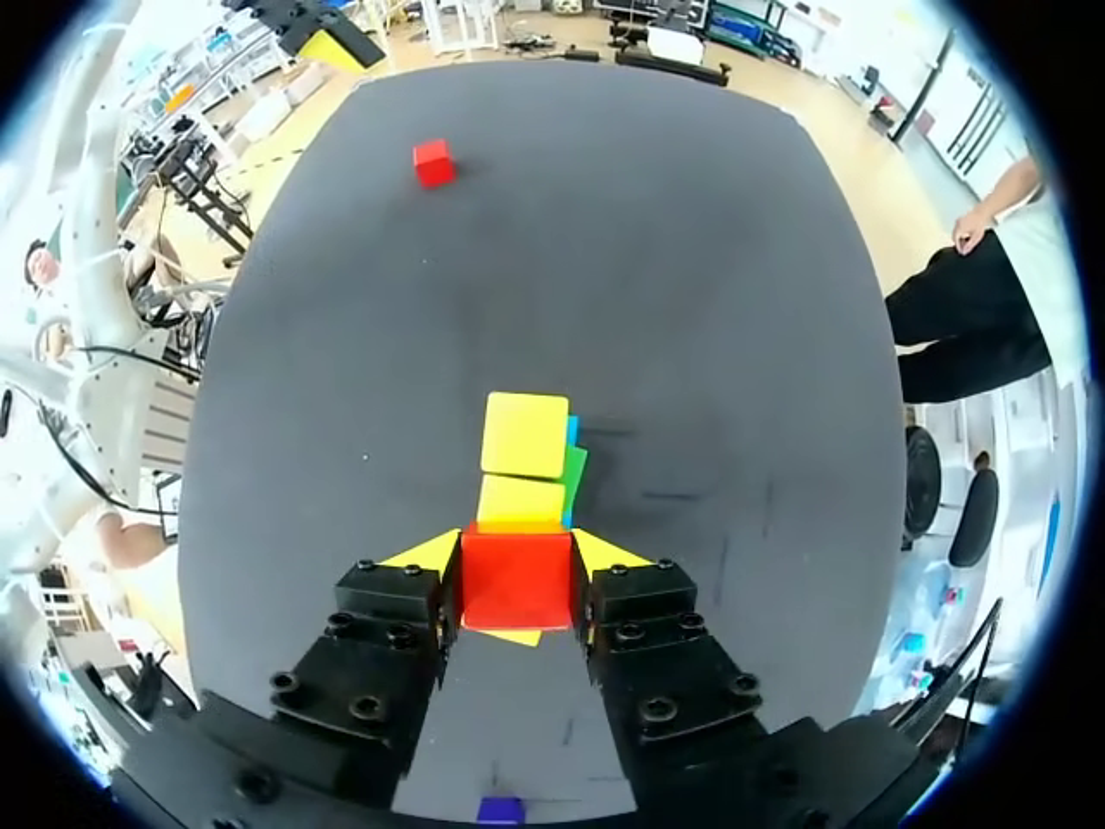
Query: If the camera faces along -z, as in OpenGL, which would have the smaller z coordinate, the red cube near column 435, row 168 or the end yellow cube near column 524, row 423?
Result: The red cube
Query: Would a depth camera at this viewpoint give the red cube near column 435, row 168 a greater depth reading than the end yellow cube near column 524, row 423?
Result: Yes
